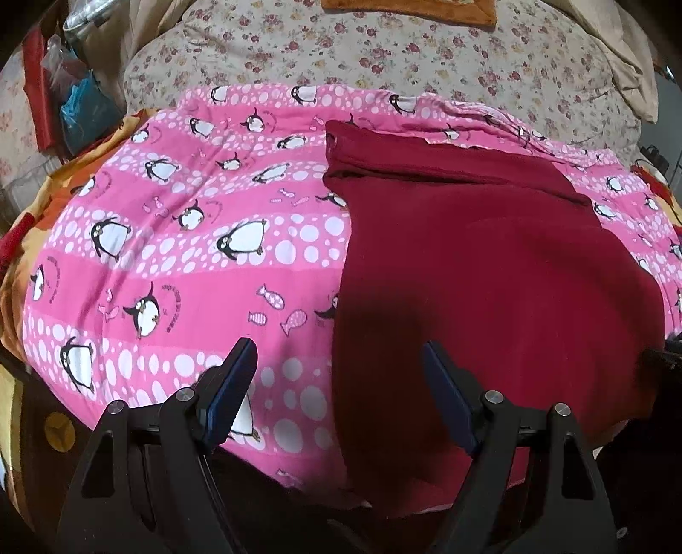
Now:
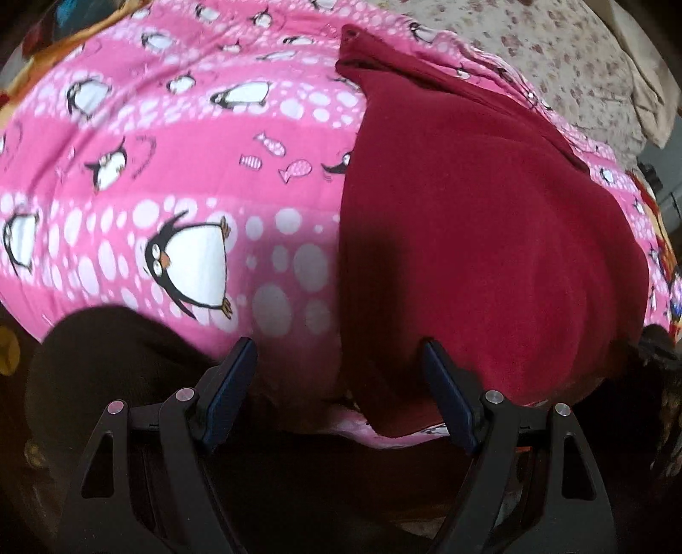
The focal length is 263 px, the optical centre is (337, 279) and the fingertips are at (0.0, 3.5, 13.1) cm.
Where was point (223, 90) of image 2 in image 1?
[226, 232]
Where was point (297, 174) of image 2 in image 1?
[295, 325]
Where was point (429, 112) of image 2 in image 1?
[413, 220]
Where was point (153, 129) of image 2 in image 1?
[175, 277]
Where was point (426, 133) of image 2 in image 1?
[410, 247]
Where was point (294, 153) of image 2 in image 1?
[291, 304]
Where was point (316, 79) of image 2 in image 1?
[306, 205]
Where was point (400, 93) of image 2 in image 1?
[382, 206]
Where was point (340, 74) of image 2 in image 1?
[328, 189]
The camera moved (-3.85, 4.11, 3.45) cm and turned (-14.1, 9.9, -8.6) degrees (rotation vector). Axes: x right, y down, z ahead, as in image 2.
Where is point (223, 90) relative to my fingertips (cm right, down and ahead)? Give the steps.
In image 1: (226, 232)
Lens distortion: too large to triangulate
Depth by eye ≈ 16.7 cm
Right of the camera ≈ -9.8 cm
Down from the camera ≈ -16.3 cm
From the fingertips = (right, down, depth) − fingertips = (-9.8, -16.3, 16.7) − (0.0, 3.5, 13.1) = (-9.8, -19.8, 3.6) cm
Between the fingers? no
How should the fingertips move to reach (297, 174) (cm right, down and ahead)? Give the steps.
In image 1: (295, 325)
Lens distortion: too large to triangulate
Depth by eye ≈ 14.0 cm
Right of the camera ≈ -2.3 cm
Down from the camera ≈ -6.0 cm
From the fingertips = (right, down, depth) − fingertips = (-2.3, -6.0, 14.0) − (0.0, 3.5, 13.1) = (-2.3, -9.5, 0.9) cm
Between the fingers? no
